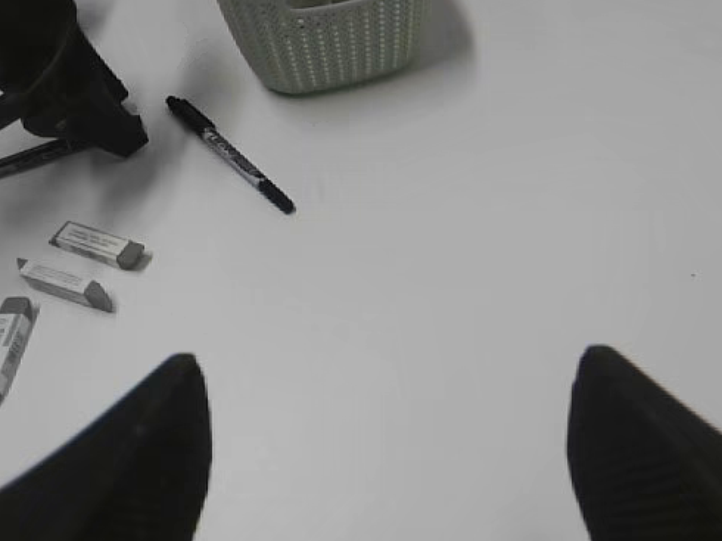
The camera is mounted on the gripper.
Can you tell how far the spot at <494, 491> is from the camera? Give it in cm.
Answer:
33.8
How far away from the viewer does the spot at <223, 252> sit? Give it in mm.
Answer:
438
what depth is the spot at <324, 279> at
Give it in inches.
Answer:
16.5
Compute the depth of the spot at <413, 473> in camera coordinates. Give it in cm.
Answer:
34.7
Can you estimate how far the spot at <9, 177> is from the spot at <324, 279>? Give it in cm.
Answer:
23.3
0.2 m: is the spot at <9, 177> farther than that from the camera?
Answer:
yes
